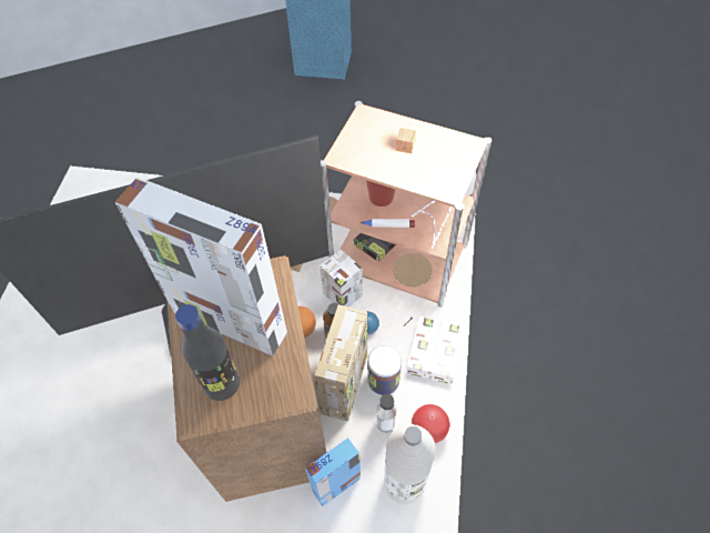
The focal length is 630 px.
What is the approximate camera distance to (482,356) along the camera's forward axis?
7.552ft

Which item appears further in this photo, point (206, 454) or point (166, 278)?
point (206, 454)

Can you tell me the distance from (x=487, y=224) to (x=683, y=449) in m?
1.092

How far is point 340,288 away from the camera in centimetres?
144.8

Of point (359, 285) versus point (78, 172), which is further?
point (78, 172)

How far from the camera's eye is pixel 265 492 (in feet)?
4.292

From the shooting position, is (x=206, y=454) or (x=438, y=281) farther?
(x=438, y=281)

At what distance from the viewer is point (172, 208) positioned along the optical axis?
83.1 centimetres

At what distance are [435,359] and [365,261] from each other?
12.96 inches

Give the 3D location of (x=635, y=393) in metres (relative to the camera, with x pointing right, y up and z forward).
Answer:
(0.987, -0.447, 2.213)

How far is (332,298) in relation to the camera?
1535 millimetres

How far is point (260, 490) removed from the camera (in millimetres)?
1286

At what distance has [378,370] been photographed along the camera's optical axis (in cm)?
133.5

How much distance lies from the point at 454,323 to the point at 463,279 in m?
0.130

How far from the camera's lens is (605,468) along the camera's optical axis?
6.807 ft

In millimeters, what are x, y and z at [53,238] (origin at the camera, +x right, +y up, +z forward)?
(-540, 51, 1128)

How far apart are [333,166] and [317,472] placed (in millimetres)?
598
